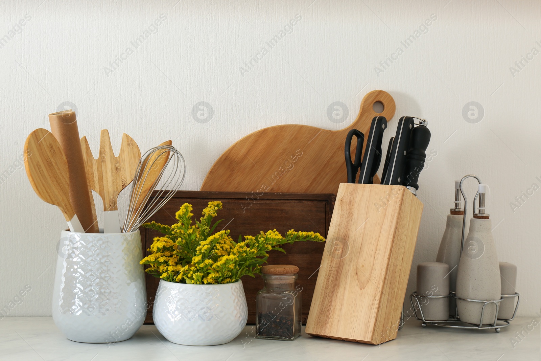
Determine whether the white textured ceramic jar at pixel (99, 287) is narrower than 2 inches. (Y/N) N
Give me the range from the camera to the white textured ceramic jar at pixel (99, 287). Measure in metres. 0.802
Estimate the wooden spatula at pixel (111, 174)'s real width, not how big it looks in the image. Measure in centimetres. 7.0
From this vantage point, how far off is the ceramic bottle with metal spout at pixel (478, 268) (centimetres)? 87.8
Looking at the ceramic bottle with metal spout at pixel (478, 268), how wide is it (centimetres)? 5.9
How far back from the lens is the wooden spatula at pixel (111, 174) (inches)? 35.3
